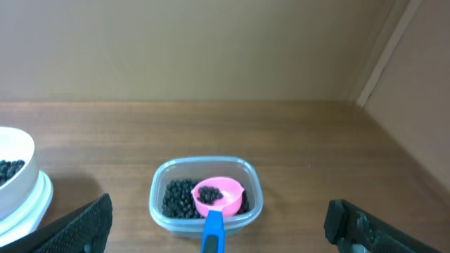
The separation between the fingertips and the pink scoop at (235, 190) measures 27 cm.
In the wrist camera view, aligning the jaws with the scale at (19, 224) takes a move of 29 cm left and 19 cm down.
Measured against the claw, the bowl at (16, 140) lies left.
The distance from the camera to the bowl at (16, 140) is 36 cm.
